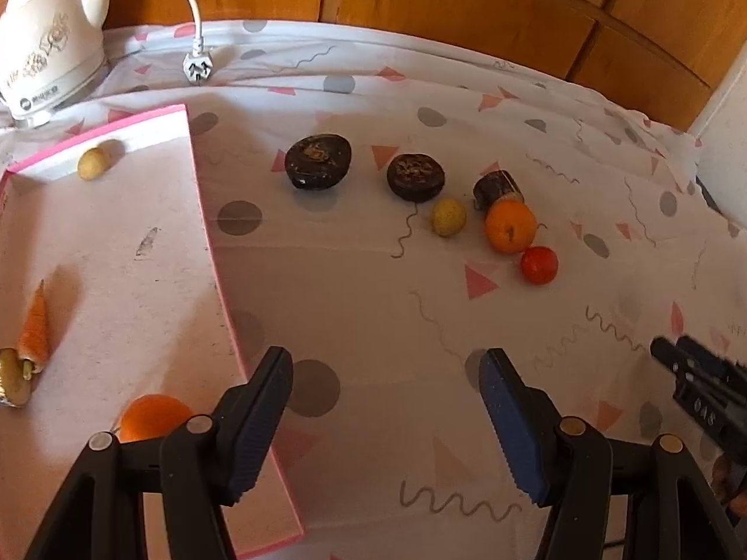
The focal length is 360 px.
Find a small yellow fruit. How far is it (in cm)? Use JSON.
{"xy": [92, 163], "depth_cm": 20.0}
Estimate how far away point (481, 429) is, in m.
0.180
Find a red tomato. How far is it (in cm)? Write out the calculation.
Location: (539, 265)
Edges: (538, 245), (538, 286)
Size in pixels = 286 - 245 = 41 px
Physical size ≈ 2.9 cm
Depth = focal length · physical size / size in pixels = 360 · 2.9 / 41 = 25.5 cm
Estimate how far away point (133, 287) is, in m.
0.177
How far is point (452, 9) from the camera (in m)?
0.386
